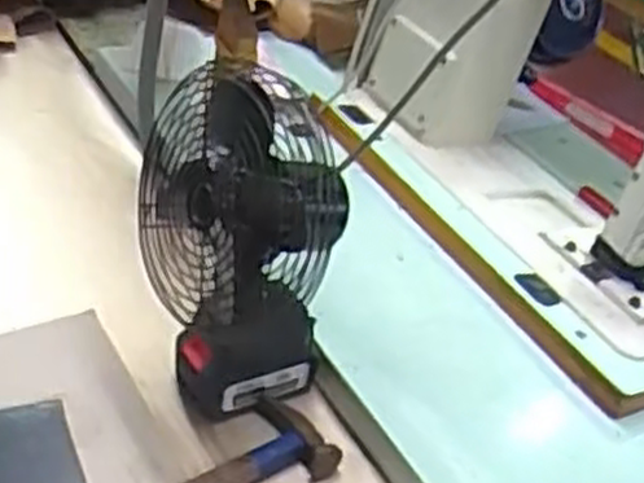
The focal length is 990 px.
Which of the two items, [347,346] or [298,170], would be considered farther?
[347,346]

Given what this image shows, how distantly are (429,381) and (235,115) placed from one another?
32.4 centimetres

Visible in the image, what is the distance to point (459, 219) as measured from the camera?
1039 mm

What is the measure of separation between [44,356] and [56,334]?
0.03 meters

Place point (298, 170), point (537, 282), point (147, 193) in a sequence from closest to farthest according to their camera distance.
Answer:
point (298, 170), point (147, 193), point (537, 282)

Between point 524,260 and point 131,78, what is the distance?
483 millimetres

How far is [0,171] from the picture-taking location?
1096mm

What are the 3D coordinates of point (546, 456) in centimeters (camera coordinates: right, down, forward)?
(19.0, 18.3, 86.8)

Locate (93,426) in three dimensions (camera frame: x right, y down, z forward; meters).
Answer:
(-0.190, 0.155, 0.819)

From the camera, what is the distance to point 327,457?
2.679 feet

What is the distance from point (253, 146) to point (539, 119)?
64.9 centimetres

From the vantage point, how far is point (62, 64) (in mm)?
1274

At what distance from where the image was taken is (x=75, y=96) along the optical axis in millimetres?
1168

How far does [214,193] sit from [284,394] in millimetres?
214

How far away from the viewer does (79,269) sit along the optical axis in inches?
40.69

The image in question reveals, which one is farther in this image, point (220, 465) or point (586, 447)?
point (586, 447)

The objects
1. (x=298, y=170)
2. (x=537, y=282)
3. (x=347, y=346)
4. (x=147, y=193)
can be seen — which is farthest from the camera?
(x=537, y=282)

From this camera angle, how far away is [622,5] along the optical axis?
5.380 ft

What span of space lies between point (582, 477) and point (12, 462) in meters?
0.47

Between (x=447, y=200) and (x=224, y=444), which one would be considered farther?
(x=447, y=200)

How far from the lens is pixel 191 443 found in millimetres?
820

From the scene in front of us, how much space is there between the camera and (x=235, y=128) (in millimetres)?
742

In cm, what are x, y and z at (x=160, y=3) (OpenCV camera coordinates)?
(-20.1, -29.7, 122.3)
